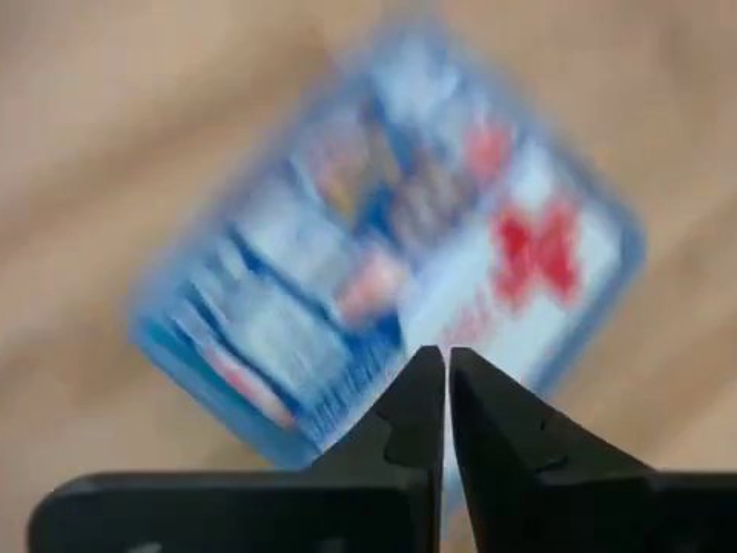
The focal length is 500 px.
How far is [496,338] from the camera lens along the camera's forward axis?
25.3 cm

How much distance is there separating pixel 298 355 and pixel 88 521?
20.4 centimetres

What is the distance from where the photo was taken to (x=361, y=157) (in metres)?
0.241

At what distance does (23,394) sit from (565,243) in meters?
0.266

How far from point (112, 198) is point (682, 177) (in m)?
0.290

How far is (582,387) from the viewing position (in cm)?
25.9

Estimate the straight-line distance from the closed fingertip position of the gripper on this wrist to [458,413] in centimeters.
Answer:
1.9

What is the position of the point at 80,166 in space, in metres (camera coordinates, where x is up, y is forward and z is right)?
(0.048, 0.226, -0.126)

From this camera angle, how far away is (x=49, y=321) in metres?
0.228

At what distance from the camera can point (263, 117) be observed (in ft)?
0.770

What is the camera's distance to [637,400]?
0.264m

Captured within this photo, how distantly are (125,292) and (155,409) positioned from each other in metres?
0.055

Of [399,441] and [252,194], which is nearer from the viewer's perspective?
[399,441]

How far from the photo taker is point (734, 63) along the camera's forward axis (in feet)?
0.865

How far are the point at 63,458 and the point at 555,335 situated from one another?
0.242 metres

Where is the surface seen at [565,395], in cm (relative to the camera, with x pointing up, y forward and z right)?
(-6.4, 25.8, 10.6)

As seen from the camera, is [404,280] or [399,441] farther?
[404,280]

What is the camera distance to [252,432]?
0.780ft

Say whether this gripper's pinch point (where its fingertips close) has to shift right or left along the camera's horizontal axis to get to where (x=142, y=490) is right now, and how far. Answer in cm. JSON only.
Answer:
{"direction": "left", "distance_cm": 3.3}

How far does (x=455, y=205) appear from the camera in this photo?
0.815 feet

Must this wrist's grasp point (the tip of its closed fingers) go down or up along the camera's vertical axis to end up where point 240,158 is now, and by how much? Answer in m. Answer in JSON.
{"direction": "up", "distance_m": 0.074}

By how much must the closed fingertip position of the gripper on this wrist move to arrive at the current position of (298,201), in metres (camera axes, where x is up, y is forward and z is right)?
(0.055, 0.130, -0.050)

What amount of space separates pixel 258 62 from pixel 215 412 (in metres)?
0.163

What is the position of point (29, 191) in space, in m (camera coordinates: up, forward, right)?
(0.037, 0.224, -0.146)

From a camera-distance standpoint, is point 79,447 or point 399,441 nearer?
point 399,441
